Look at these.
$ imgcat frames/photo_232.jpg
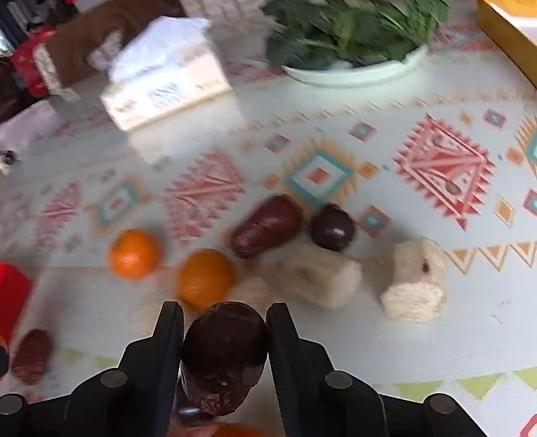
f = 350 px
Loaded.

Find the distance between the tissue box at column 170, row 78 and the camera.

35.1 centimeters

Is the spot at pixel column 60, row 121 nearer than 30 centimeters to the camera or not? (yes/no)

no

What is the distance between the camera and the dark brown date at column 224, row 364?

10.0 centimeters

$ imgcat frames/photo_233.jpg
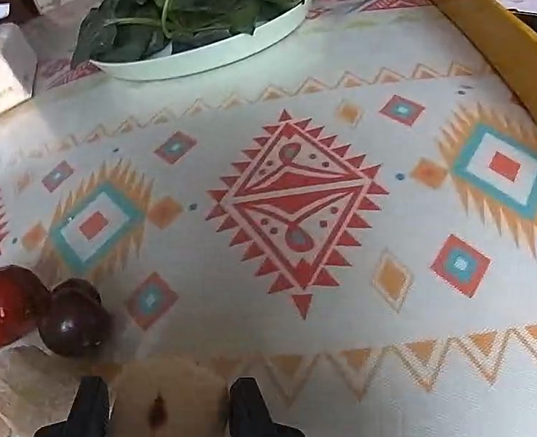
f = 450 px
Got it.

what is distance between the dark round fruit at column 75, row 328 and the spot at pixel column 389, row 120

16.3 centimeters

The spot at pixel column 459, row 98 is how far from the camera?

20.5 centimeters

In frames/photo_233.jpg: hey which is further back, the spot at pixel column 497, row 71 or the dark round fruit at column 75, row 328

the spot at pixel column 497, row 71

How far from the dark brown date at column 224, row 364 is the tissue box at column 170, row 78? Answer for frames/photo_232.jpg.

33.3 centimeters

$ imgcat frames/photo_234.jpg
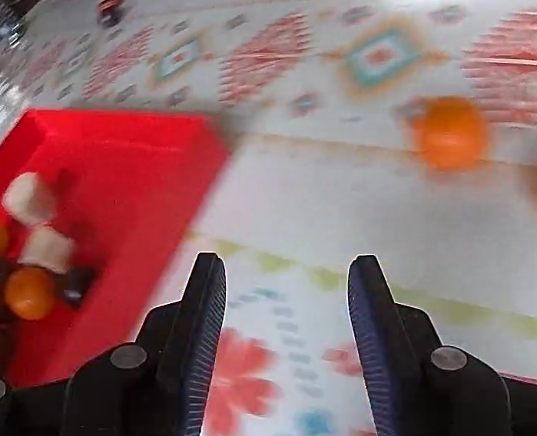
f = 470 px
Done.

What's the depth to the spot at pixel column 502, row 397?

6.6 centimeters

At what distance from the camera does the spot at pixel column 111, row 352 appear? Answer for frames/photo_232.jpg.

20.2 centimeters

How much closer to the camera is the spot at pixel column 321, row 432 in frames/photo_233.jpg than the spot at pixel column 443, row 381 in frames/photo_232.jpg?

2.1 centimeters

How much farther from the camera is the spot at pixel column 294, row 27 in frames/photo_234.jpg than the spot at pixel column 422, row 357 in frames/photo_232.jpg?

18.7 centimeters

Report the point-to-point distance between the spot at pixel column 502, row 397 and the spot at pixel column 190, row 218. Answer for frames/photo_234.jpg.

21.5 centimeters

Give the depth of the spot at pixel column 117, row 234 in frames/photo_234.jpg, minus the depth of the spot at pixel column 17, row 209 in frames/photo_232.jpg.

-9.3 centimeters

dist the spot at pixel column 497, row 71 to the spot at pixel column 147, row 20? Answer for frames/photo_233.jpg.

21.4 centimeters

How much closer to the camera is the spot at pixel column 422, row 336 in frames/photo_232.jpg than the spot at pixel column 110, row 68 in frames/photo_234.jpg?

28.0 centimeters

